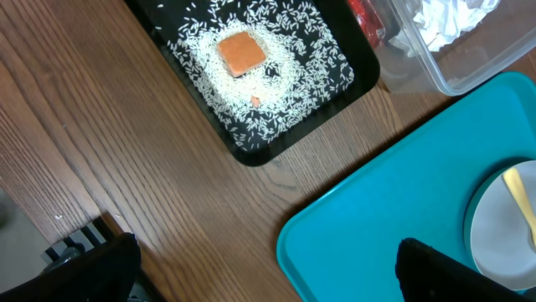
Query: Report the distance the yellow spoon lies ahead of the fingertips along the gripper's heading.
[1] 11.1 centimetres
[2] 7.4 centimetres
[3] 16.8 centimetres
[4] 25.3 centimetres
Result: 4
Query: How much more must the gripper move forward for its fingers to be level with the black tray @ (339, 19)?
[1] 12.9 centimetres
[2] 26.5 centimetres
Result: 2
Query: How far must the arm move sideways so the gripper is aligned with the yellow spoon?
[1] right by 33.8 centimetres
[2] left by 33.8 centimetres
Result: 1
Query: In this wrist-cam shot, is the black tray on the left or the right side of the fingers?
[1] right
[2] left
Result: 1
